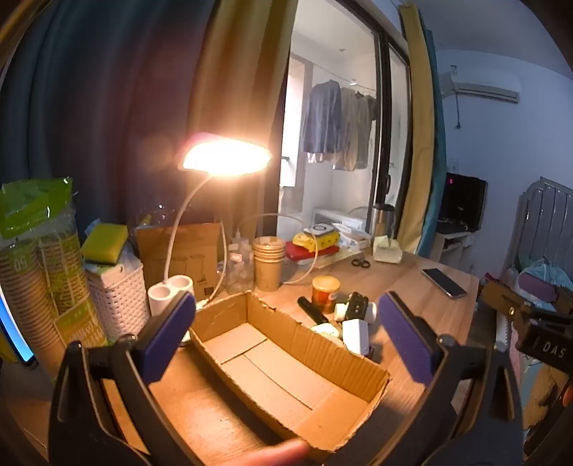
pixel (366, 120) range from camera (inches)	65.6
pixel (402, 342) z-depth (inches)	3.0
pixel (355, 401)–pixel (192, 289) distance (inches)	12.4
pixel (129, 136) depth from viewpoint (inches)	12.7
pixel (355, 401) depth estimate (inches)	8.4
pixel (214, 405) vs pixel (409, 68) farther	pixel (409, 68)
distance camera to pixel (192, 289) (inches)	13.9
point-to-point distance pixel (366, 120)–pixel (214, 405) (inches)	80.9
